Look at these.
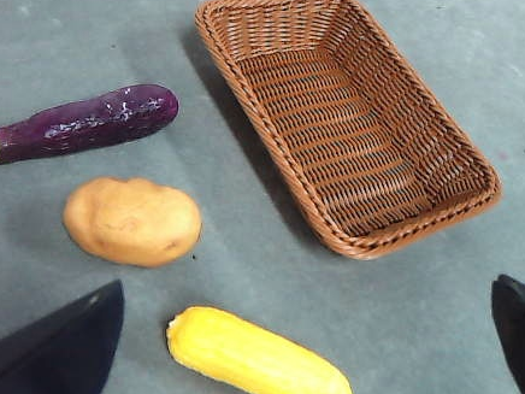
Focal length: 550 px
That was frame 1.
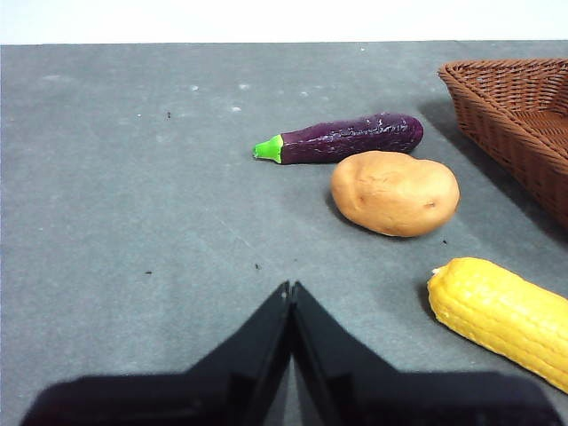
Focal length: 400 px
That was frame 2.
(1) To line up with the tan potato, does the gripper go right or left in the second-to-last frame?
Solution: Left
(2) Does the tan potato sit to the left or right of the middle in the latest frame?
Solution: Right
